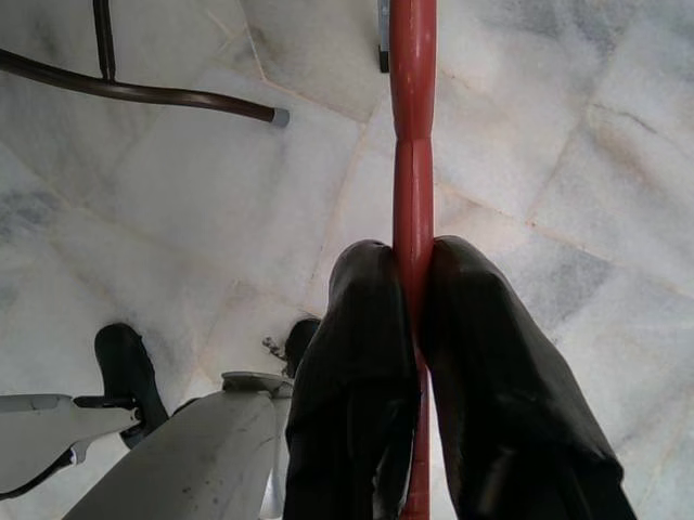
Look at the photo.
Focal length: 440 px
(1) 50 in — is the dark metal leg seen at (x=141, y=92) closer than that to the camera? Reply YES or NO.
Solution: YES.
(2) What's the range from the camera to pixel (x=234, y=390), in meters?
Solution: It's 0.308 m away.
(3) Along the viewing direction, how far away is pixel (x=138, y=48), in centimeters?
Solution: The depth is 65.5 cm.
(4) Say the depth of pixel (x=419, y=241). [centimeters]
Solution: Roughly 8.8 cm from the viewpoint.
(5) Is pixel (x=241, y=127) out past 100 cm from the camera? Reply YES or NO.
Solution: NO.
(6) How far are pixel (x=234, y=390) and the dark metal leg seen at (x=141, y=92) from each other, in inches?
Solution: Straight line: 16.7 in.
